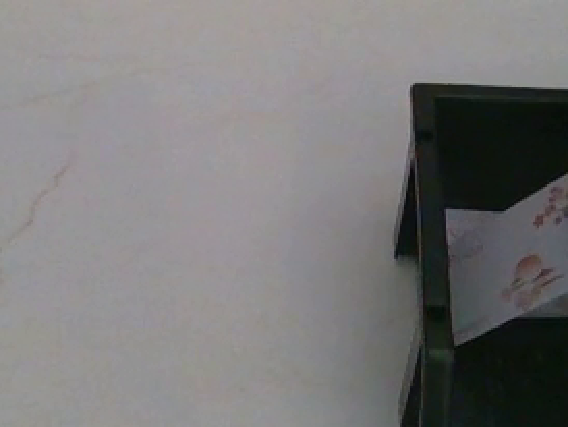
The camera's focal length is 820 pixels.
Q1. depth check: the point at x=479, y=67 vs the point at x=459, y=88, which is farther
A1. The point at x=479, y=67.

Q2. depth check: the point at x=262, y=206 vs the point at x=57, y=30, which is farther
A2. The point at x=57, y=30.

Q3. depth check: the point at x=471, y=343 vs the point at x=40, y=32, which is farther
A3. The point at x=40, y=32.

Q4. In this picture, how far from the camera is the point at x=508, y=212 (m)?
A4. 0.369m.

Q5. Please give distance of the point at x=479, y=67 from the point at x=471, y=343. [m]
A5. 0.199m.

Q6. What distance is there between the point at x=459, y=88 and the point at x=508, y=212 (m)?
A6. 0.059m.

